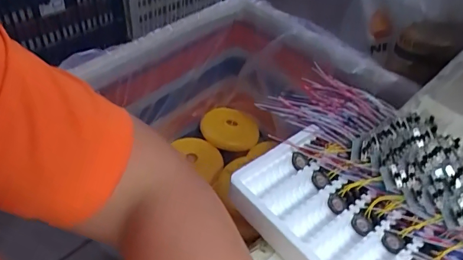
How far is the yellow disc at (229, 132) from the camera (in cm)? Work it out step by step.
Edge pixels: (199, 128), (259, 128)
Real size: about 18.3 cm
Apparent size = 259 - 199 = 60 px
Focal length: about 400 px
Depth = focal length * real size / apparent size = 400 * 18.3 / 60 = 122.0 cm
